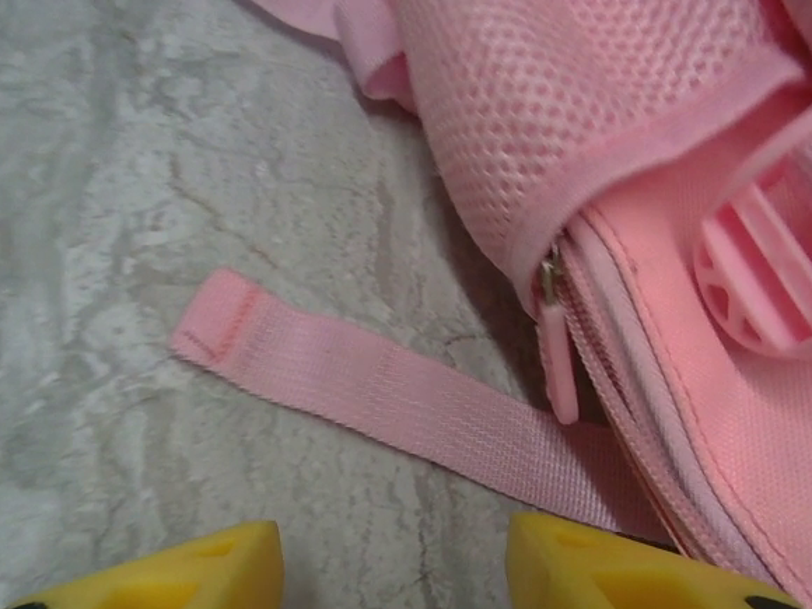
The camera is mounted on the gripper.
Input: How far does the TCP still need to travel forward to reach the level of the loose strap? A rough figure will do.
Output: Approximately 43 millimetres.
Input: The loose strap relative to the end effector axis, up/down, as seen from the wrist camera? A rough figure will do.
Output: 2 millimetres up.
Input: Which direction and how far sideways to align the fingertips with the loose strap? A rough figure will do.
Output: 2 millimetres to the right.
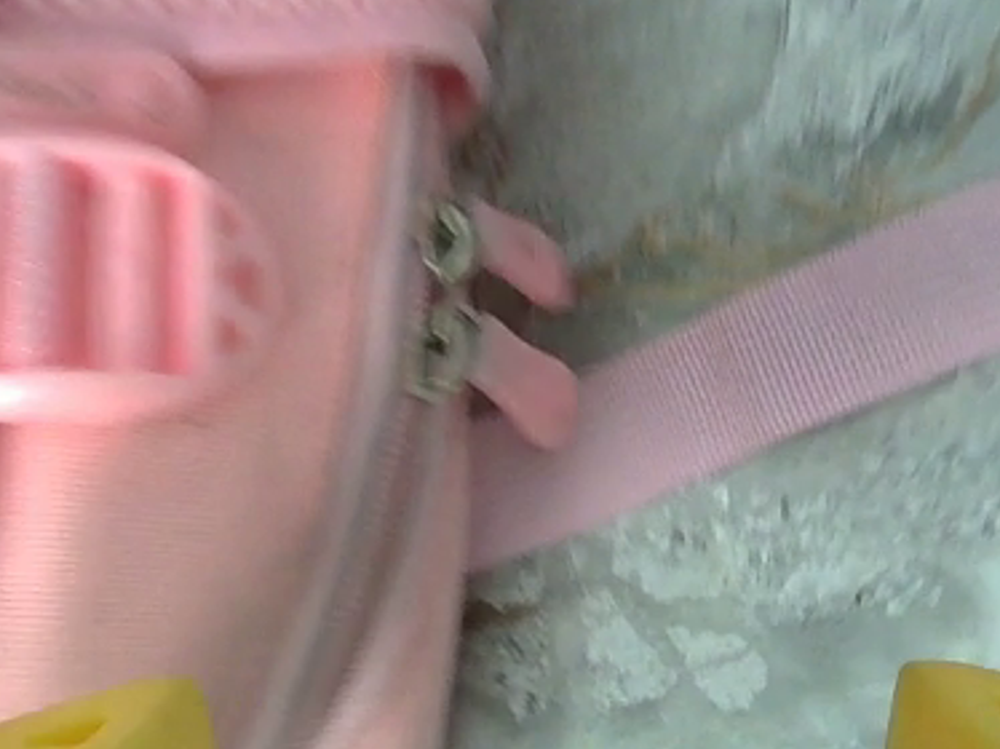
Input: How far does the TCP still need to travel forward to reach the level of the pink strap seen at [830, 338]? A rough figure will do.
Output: Approximately 87 millimetres.
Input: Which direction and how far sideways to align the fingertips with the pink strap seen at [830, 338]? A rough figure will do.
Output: 48 millimetres to the right.
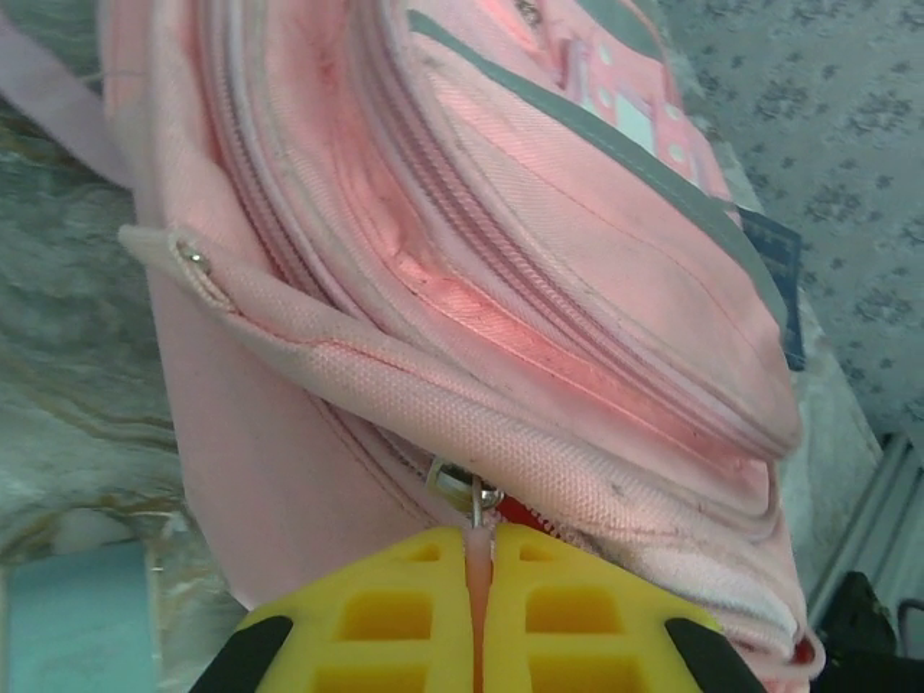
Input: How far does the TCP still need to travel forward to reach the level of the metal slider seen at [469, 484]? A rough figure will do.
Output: Approximately 8 millimetres.
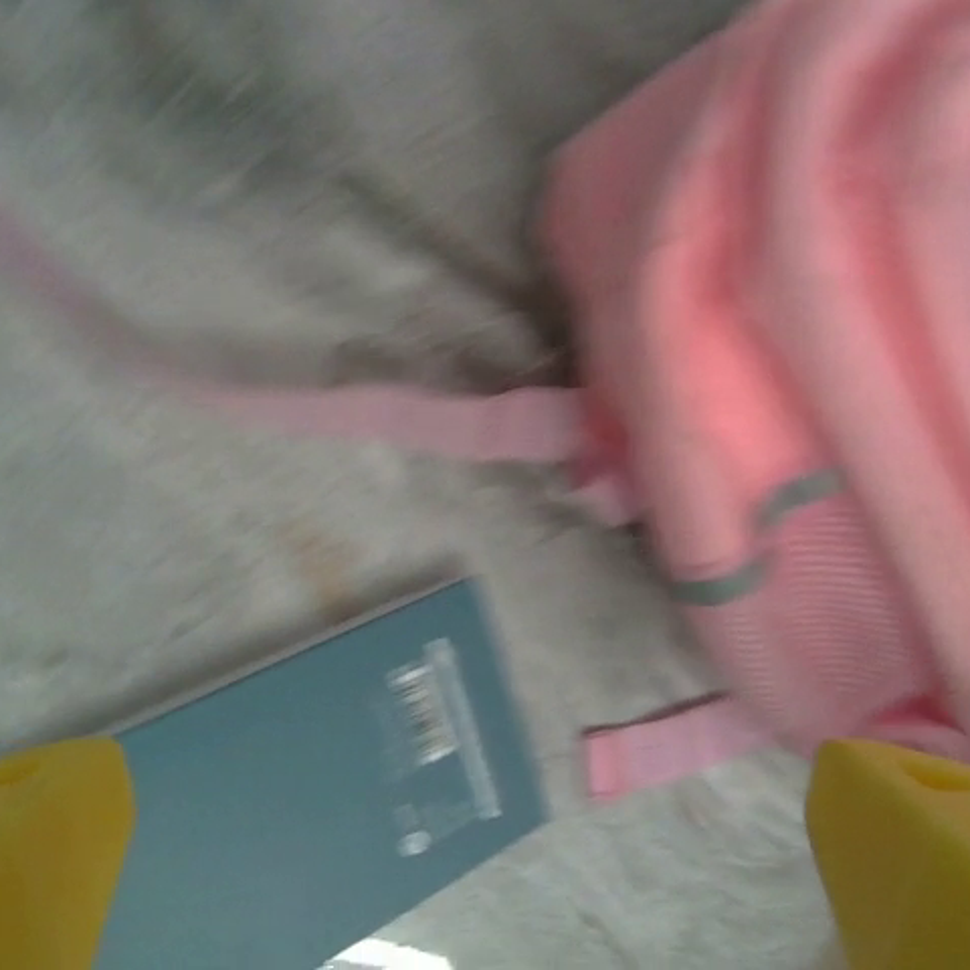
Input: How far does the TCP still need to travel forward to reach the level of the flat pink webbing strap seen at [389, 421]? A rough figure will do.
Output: Approximately 173 millimetres.
